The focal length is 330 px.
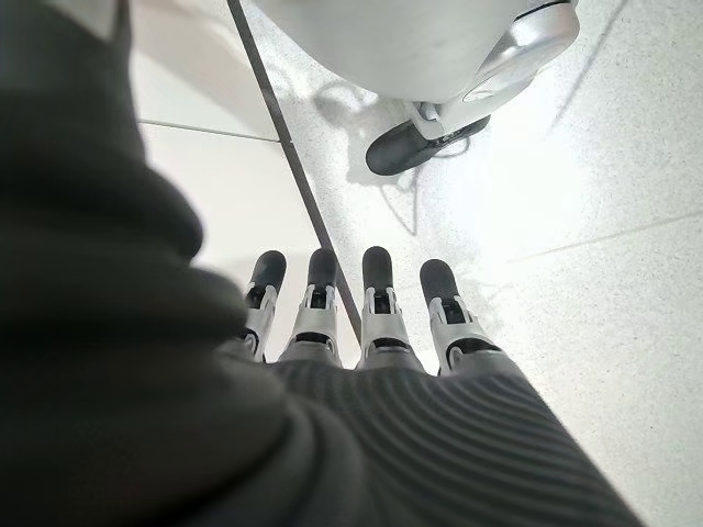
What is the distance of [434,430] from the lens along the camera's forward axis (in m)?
0.06

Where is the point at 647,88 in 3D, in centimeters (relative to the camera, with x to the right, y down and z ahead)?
(41.9, -23.3, 40.8)

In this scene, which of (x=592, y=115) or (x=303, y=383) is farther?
(x=592, y=115)

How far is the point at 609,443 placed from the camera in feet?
1.73

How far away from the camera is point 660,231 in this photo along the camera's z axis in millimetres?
443

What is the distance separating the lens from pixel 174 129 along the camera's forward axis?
0.31 metres

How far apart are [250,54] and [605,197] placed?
559mm

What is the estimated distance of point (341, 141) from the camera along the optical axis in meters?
0.55

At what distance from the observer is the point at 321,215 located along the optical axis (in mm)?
590

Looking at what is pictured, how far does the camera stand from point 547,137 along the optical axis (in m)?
0.46

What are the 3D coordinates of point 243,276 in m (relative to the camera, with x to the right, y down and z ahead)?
(-0.081, 0.008, 0.329)

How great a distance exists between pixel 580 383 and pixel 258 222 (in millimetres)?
566

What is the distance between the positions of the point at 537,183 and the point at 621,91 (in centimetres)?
14.5

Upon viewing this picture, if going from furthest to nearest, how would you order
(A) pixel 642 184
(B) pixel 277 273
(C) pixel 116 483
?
(A) pixel 642 184 → (B) pixel 277 273 → (C) pixel 116 483

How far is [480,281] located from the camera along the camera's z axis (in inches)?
21.25

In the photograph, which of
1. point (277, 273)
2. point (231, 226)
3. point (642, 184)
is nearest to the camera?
point (277, 273)

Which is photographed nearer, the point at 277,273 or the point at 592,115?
the point at 277,273

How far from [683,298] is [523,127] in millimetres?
332

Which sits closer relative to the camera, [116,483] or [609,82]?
[116,483]

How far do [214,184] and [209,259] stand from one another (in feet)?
0.29

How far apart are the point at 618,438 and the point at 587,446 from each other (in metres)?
0.05

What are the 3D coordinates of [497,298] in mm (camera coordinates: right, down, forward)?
(286, 49, 538)

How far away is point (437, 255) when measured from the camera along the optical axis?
551 mm
